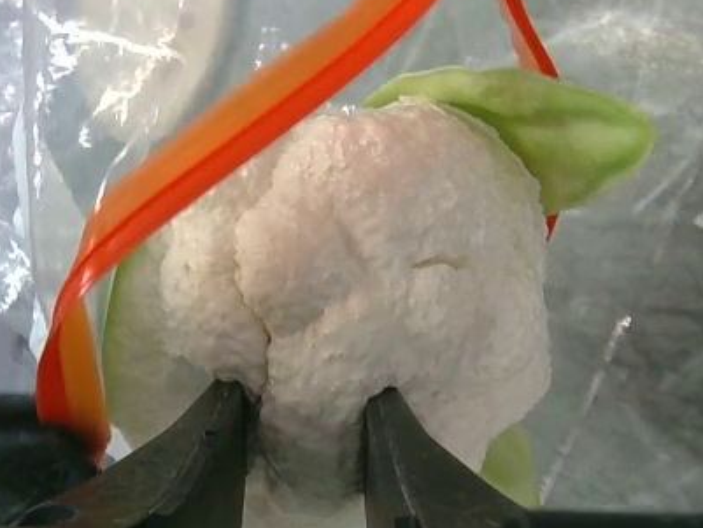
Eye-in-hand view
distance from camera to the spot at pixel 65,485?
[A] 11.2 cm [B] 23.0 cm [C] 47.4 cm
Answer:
A
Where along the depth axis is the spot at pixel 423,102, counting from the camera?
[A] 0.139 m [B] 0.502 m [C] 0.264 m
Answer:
A
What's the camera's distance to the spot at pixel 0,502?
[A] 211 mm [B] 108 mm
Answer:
B
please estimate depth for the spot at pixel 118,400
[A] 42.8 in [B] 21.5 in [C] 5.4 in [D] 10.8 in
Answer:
C
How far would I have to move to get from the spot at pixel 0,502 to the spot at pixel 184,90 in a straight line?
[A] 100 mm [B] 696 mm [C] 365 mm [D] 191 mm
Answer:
C
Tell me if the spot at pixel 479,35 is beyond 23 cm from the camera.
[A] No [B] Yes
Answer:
B
